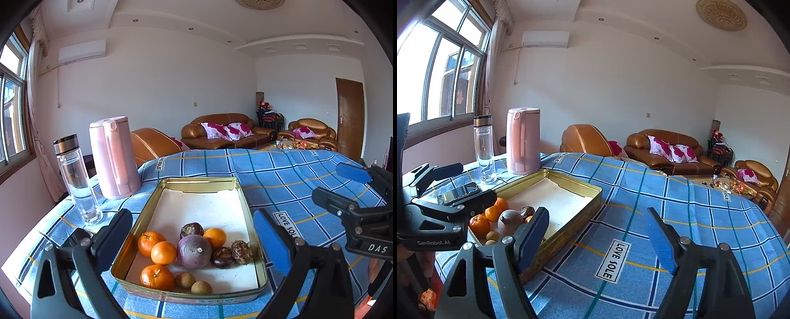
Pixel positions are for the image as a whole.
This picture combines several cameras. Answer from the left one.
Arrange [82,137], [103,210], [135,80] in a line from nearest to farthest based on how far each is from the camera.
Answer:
[103,210]
[82,137]
[135,80]

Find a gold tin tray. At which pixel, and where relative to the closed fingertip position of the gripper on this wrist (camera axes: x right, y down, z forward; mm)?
(148, 211), offset (-91, 54, 159)

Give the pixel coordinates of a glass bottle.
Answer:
[76, 181]

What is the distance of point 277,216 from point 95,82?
2.67 meters

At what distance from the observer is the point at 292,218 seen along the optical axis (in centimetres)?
25.8

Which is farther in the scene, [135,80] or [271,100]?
[271,100]

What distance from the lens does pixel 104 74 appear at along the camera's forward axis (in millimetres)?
1755

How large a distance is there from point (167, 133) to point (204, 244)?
105.09 inches

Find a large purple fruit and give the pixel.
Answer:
[194, 251]

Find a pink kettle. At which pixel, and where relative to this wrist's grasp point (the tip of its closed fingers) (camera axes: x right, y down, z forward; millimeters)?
(114, 157), offset (-182, -60, 188)

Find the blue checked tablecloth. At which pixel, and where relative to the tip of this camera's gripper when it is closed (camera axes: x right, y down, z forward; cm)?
(282,177), offset (29.3, -0.6, 29.2)

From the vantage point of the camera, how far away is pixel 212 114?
10.378 feet

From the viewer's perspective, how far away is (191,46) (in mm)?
2430

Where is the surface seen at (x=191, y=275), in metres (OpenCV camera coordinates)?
(-0.001, 0.142, 0.161)

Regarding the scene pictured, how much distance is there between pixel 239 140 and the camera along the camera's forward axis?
2598mm

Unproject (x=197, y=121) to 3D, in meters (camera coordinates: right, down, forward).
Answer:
(0.101, -0.912, 2.855)

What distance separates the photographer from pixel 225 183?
1.234 feet

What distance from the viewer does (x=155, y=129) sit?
4.960 ft

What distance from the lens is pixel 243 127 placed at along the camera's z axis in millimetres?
2988

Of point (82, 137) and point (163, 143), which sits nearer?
point (163, 143)

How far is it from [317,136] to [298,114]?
3.391 feet

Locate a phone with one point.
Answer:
(76, 239)

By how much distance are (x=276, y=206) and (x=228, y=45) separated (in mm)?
4334
